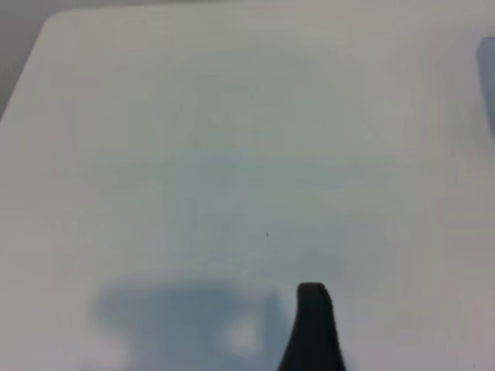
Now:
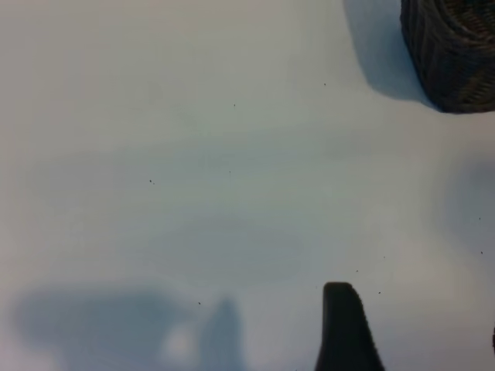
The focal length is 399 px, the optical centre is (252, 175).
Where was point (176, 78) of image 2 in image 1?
[284, 142]
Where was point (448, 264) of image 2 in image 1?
out of view
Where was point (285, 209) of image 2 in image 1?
[387, 300]
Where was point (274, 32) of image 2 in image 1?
[390, 102]
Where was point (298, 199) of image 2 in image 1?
[402, 291]
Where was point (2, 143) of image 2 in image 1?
[120, 190]
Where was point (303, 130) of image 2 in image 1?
[414, 213]
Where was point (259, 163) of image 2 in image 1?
[362, 244]
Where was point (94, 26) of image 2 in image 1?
[212, 83]
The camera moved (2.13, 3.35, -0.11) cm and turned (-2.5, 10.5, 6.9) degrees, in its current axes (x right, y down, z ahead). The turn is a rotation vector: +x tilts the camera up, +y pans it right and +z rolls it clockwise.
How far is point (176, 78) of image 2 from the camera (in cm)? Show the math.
In image 1: (284, 142)
Lens distortion: small
Corrected for the turn = (284, 142) rotated by (2.5, -10.5, -6.9) degrees = (206, 125)
Shift in y = 125 − 78 = 47 px
Pixels from centre = 125 − 175 = -50 px
Depth = (focal length × move down − pixels from centre × move ahead) ÷ shift = (399 × 3.35 − (-50) × (-0.11)) ÷ 47 = (1336.65 − 5.5) ÷ 47 = 1331.15 ÷ 47 = 28.3 cm
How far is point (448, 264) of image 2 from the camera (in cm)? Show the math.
In image 1: out of view, so can't triangulate
Depth ≈ 23.6 cm
